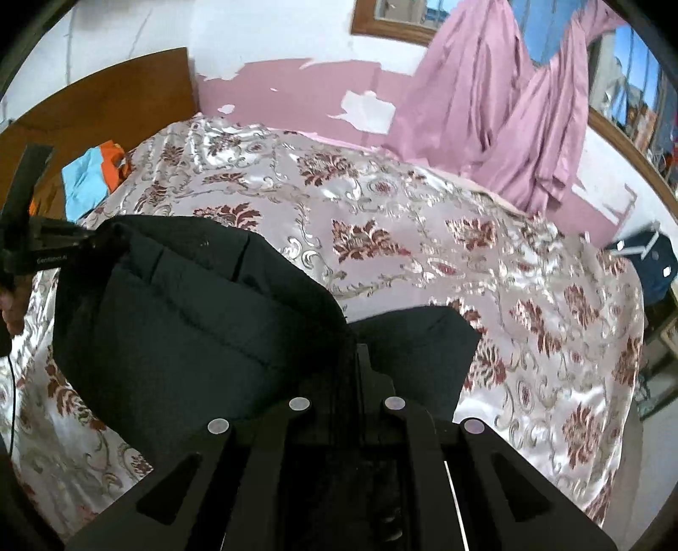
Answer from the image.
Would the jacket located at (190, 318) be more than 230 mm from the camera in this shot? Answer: nope
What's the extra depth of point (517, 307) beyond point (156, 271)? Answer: 286 mm
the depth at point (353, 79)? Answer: 744 mm
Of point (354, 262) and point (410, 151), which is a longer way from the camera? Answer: point (410, 151)
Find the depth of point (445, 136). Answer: 721 mm
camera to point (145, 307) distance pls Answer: 168 mm
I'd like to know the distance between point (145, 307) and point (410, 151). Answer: 940 mm
